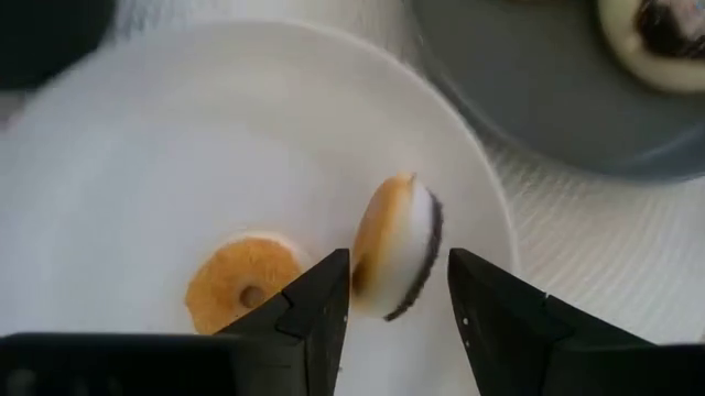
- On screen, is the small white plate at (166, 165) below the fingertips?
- No
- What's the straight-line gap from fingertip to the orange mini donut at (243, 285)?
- Approximately 5.6 centimeters
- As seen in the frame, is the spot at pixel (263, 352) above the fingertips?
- No
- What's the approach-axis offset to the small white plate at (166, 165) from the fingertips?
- Approximately 3.8 centimeters
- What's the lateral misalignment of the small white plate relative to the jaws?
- Left by 8.4 centimeters
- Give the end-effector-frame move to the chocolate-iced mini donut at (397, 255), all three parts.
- Right by 0.1 centimeters, then up by 0.9 centimeters, then back by 1.0 centimeters
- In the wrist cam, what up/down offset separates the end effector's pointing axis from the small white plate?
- Up by 2.2 centimeters
